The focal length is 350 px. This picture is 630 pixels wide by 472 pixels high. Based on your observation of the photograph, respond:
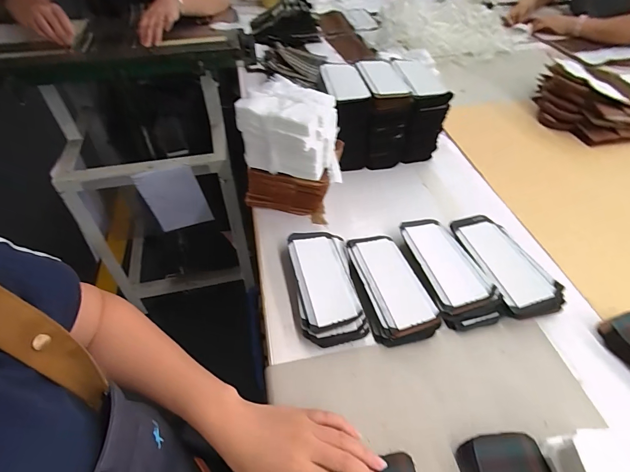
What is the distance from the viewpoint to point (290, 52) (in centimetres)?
98.9

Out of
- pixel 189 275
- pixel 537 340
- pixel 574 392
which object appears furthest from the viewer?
pixel 189 275

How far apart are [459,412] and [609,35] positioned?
1.364 meters

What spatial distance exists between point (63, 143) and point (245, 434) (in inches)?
36.31

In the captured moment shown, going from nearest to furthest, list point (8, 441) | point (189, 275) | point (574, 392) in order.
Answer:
point (8, 441) < point (574, 392) < point (189, 275)

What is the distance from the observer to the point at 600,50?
44.42 inches

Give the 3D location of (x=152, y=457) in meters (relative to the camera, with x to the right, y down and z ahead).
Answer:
(-0.129, 0.176, 0.282)

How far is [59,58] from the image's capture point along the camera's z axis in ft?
2.490

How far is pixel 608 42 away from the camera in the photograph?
3.782ft

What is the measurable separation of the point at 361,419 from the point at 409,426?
0.171 feet

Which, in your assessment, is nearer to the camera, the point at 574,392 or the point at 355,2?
the point at 574,392

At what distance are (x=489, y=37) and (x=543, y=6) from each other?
545mm

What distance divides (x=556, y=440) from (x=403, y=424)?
15.4cm

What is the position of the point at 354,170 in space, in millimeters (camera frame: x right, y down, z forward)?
(79, -131, 707)

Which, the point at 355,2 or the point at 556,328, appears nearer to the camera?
the point at 556,328

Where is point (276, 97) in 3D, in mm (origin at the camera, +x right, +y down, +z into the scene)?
(-58, -208, 533)

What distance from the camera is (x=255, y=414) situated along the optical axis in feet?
1.211

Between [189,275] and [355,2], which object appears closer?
[189,275]

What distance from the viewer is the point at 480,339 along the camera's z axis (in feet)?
1.495

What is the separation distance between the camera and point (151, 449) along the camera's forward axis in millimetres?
284

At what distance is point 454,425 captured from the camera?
15.34 inches

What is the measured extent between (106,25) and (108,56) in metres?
0.262

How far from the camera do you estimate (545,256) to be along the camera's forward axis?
2.020ft
